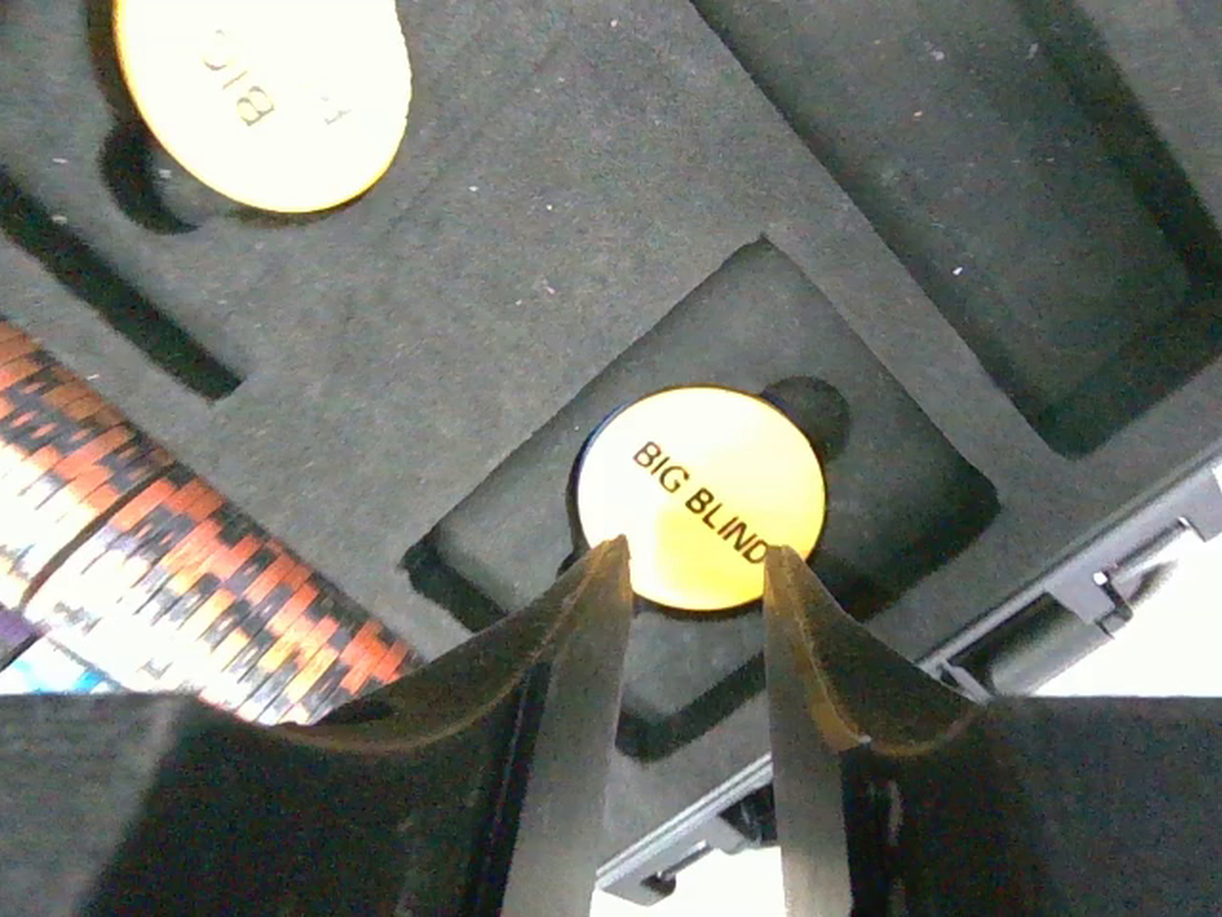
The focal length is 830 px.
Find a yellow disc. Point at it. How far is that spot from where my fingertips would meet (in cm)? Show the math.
Where the fingertips would meet: at (693, 559), depth: about 14.9 cm
Yellow disc: at (268, 81), depth: about 13.6 cm
Forward = object depth - fingertip depth = 13.6 - 14.9 = -1.3 cm
Right of the fingertips: about -7.0 cm
Down from the fingertips: about -8.0 cm
Total distance = sqrt(forward^2 + right^2 + down^2) = sqrt((-1.3)^2 + (-7.0)^2 + (-8.0)^2) = 10.7 cm
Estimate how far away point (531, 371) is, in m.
0.14
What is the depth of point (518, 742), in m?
0.07
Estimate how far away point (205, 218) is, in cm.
14.4
